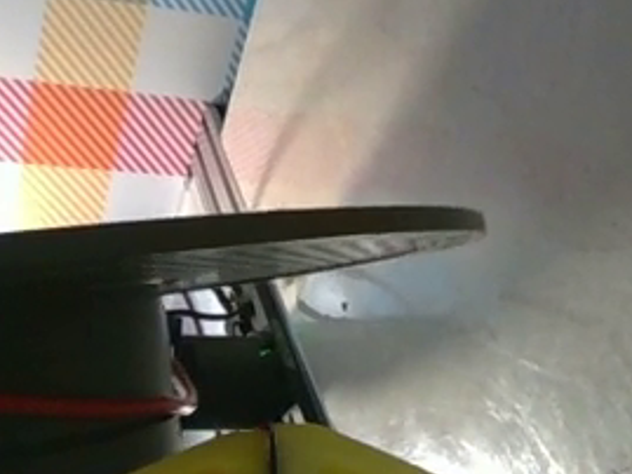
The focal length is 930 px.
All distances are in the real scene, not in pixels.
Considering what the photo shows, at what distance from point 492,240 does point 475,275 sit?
2.0 centimetres

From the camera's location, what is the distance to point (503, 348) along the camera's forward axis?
1.333ft

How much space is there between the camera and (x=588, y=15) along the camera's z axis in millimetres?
363

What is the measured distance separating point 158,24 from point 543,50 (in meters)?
0.488

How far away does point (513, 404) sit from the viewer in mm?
400

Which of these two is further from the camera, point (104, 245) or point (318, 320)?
point (318, 320)

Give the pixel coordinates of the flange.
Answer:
(219, 245)

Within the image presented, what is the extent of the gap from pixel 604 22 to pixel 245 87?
0.443 metres

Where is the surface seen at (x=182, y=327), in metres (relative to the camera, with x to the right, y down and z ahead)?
(-0.087, 0.057, 0.602)

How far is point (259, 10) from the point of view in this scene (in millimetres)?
740

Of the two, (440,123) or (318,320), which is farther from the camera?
(318,320)

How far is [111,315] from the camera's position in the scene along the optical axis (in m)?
0.172

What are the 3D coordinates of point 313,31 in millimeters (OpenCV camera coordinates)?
(-2, -142, 627)

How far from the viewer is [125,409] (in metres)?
0.171

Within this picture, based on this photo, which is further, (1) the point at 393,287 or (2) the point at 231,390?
(2) the point at 231,390

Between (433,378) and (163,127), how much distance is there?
1.597ft

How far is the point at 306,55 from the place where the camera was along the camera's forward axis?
2.097ft

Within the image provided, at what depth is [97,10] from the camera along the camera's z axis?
2.547 ft
